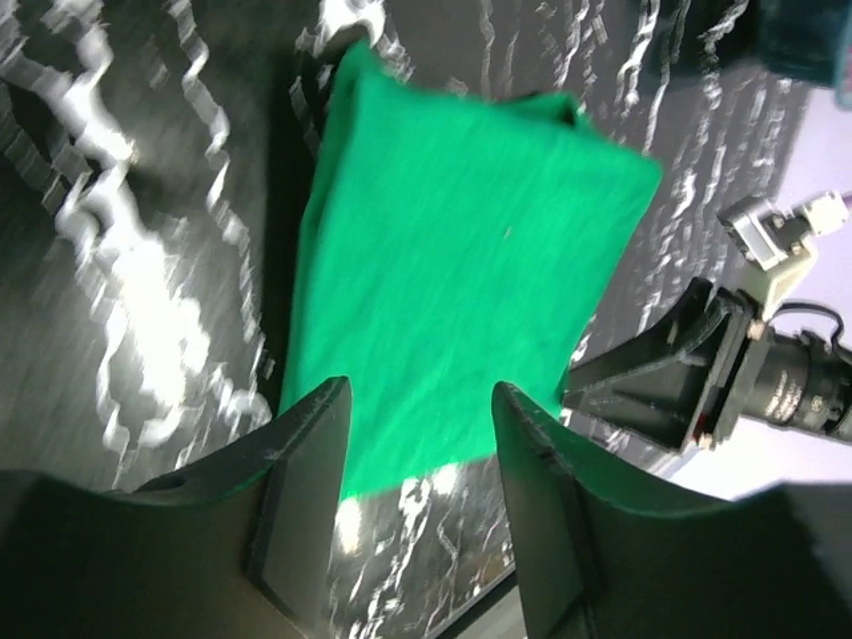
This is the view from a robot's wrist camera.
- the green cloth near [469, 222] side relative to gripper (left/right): Right
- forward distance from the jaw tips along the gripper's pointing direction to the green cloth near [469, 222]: 11.5 cm
